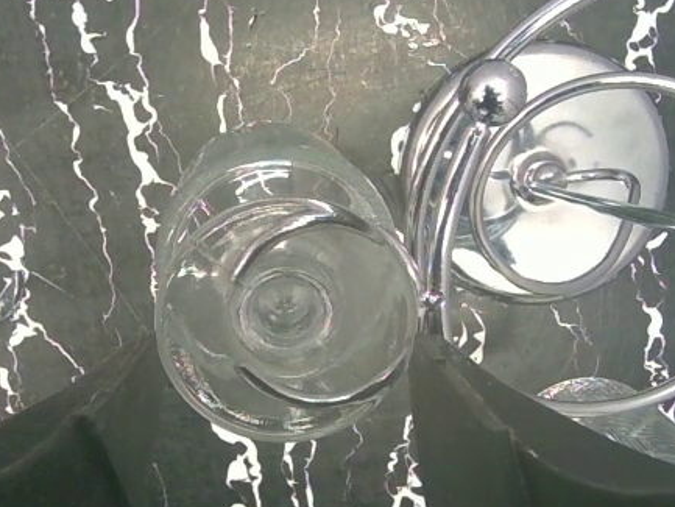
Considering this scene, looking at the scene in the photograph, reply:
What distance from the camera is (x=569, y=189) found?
0.373 metres

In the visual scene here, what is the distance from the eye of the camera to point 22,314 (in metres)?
0.407

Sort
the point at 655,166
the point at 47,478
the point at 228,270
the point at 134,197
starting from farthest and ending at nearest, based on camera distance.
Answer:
the point at 134,197, the point at 655,166, the point at 228,270, the point at 47,478

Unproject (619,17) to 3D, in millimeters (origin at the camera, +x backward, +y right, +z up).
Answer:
(-377, 153, 128)

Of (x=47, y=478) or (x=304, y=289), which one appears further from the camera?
(x=304, y=289)

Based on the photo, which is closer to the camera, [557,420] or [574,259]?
[557,420]

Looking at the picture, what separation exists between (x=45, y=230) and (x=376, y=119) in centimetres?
20.7

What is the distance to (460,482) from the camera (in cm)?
10.2

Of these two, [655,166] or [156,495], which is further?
[156,495]

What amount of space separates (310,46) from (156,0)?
90 millimetres

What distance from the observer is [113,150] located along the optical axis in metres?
0.389

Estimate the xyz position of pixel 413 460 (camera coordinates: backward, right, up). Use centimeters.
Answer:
(-42.7, 4.7, -13.0)

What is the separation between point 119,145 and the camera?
38.8 cm

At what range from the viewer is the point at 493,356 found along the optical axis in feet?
1.357

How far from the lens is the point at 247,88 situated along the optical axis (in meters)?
0.383

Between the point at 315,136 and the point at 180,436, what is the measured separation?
0.674 ft

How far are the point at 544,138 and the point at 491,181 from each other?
0.117 ft

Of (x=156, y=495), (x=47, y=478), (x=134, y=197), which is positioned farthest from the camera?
(x=156, y=495)

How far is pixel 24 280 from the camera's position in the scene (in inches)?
15.84

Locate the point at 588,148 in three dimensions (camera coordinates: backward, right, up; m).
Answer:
(-0.369, 0.133, 0.056)

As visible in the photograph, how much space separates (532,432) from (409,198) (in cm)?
30.9

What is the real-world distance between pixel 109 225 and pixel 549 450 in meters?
0.357

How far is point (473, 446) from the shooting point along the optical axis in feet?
0.311
